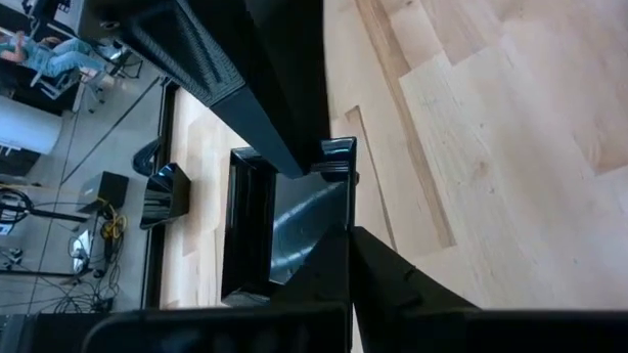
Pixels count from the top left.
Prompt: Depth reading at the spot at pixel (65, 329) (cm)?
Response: Around 209.2 centimeters.

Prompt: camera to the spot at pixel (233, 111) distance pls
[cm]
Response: Approximately 10.6 centimeters.

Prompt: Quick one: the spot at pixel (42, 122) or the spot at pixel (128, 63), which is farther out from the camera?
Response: The spot at pixel (42, 122), by depth.

